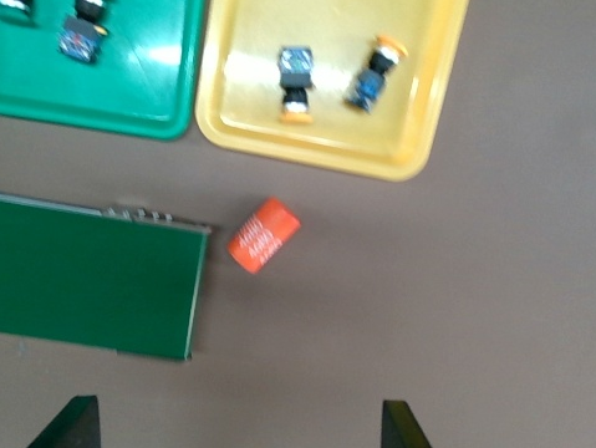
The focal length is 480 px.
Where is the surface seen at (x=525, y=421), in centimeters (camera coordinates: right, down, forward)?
(31.6, 27.5, 67.2)

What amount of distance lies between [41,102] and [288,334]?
400 mm

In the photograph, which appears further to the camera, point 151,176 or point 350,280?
point 350,280

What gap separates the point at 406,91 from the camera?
56.5 cm

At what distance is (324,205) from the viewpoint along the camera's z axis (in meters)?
0.586

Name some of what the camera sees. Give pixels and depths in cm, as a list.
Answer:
- yellow tray (336,133): 56.9 cm
- green tray (143,91): 53.9 cm

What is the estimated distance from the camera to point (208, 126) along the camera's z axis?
0.531m

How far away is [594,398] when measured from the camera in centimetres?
67.4

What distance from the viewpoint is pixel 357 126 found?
1.867 feet

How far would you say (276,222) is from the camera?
550mm

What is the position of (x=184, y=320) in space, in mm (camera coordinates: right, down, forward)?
(-126, 107, 528)

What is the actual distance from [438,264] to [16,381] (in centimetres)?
56.0

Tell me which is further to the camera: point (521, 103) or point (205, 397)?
point (205, 397)

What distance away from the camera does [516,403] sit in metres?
0.665

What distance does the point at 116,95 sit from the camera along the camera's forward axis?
53.7 centimetres

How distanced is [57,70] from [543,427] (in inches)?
30.59

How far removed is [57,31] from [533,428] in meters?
0.789
